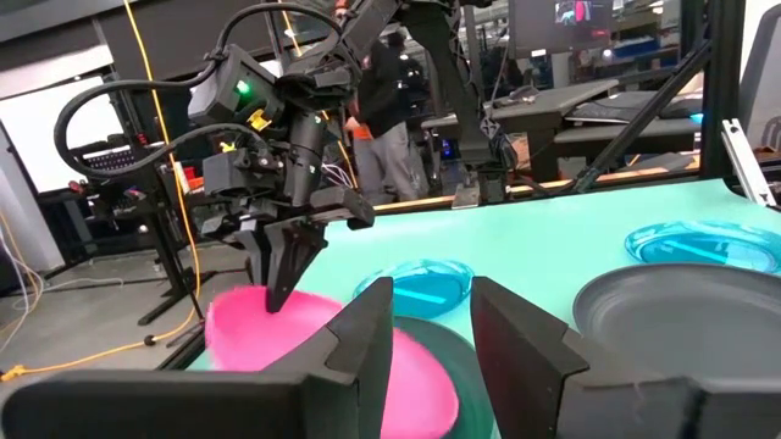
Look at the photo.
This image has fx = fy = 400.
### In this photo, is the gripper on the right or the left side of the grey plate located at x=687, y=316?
left

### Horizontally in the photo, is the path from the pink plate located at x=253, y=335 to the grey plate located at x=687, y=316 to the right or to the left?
right

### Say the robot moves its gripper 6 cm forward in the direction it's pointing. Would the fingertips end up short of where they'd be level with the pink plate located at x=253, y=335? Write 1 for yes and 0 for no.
1

